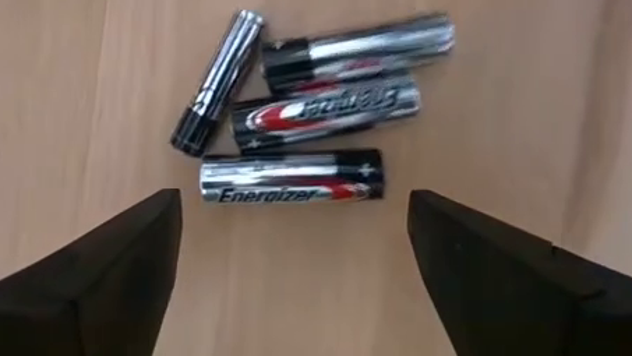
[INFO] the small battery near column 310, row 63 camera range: 12 centimeters
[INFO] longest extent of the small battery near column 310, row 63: 5 centimeters
